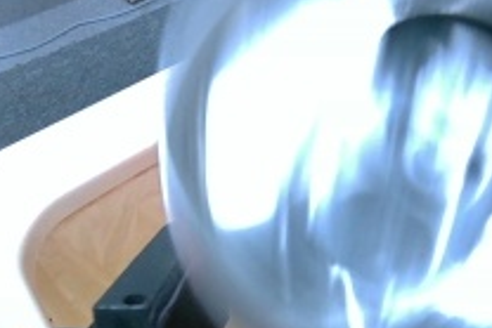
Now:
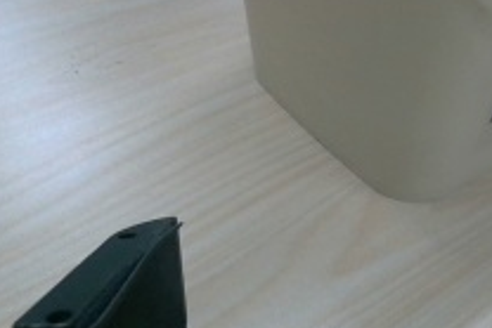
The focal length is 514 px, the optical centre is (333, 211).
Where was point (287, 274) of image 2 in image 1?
out of view
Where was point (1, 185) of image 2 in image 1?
out of view
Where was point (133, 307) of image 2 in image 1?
on the gripper
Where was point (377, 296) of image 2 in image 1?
out of view
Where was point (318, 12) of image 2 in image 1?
out of view
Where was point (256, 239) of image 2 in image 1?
out of view
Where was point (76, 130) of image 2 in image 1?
out of view
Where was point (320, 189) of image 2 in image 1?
out of view
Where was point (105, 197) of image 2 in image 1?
out of view
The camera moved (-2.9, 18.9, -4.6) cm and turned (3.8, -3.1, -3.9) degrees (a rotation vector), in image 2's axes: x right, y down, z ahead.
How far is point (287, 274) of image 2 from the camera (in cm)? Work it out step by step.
Same point in image 1: out of view, so can't triangulate
Depth ≈ 20.2 cm
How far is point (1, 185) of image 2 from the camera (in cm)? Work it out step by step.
Same point in image 1: out of view, so can't triangulate
Depth ≈ 22.6 cm
